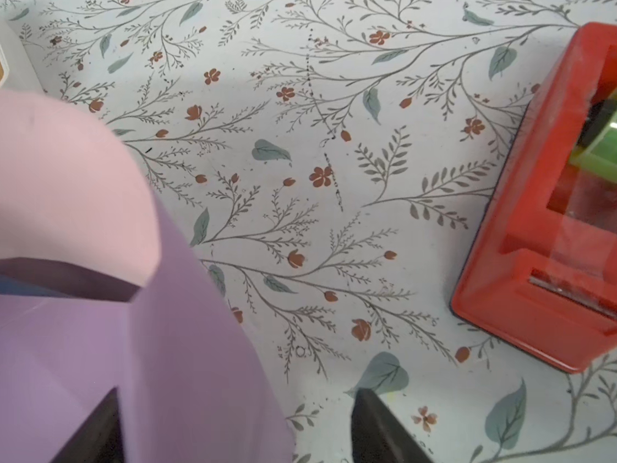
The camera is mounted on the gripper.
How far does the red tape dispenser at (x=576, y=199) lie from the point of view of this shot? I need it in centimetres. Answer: 18.6 centimetres.
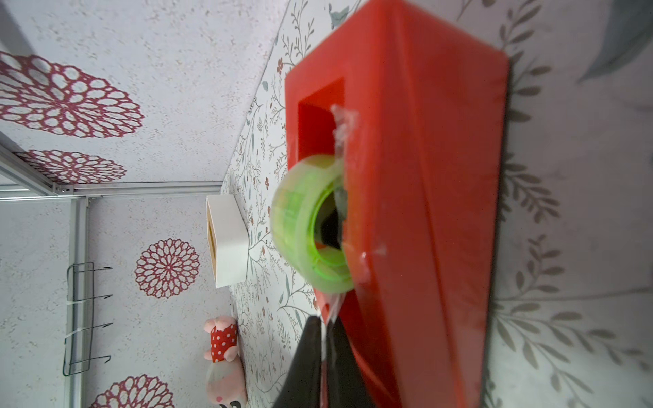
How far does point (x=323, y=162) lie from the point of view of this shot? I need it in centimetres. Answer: 7.4 centimetres.
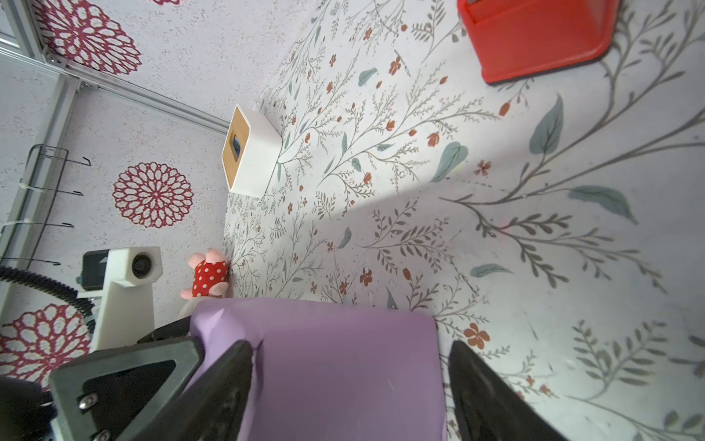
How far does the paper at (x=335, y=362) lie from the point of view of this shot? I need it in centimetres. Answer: 12.1 centimetres.
